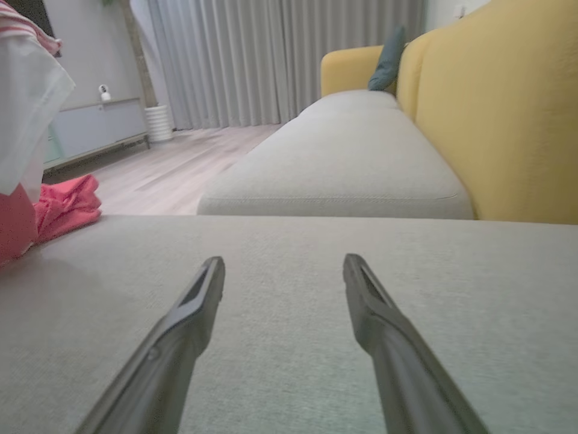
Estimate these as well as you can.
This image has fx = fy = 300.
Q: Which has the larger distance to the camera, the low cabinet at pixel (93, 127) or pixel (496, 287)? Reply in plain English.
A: Depth comparison of the low cabinet at pixel (93, 127) and pixel (496, 287): the farther is the low cabinet at pixel (93, 127).
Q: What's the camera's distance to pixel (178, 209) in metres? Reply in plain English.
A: The picture puts pixel (178, 209) at a depth of 1.494 meters.
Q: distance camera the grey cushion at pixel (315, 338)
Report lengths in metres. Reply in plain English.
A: The estimated depth of the grey cushion at pixel (315, 338) from the camera is 0.200 meters.
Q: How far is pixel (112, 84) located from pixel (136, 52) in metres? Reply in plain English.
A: The real-world distance between pixel (112, 84) and pixel (136, 52) is approximately 0.420 meters.
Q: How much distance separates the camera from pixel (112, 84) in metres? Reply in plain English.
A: Pixel (112, 84) has a depth from the camera of 3.031 meters.
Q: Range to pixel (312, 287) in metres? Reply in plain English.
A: The distance between the camera and pixel (312, 287) comes out to 0.249 meters.
